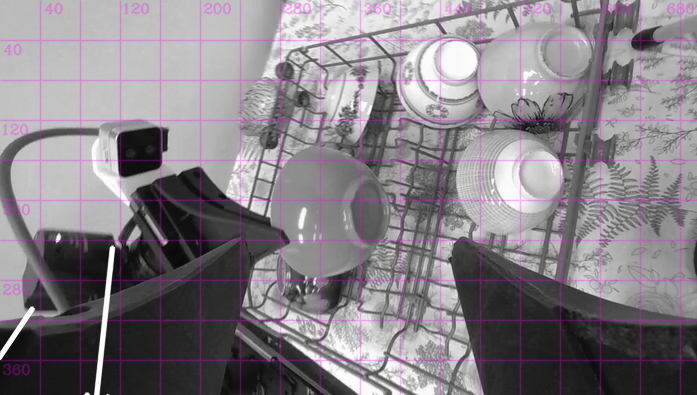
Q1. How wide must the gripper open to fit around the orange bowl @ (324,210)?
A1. About 0.098 metres.

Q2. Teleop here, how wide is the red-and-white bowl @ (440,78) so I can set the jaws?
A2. About 0.092 metres.

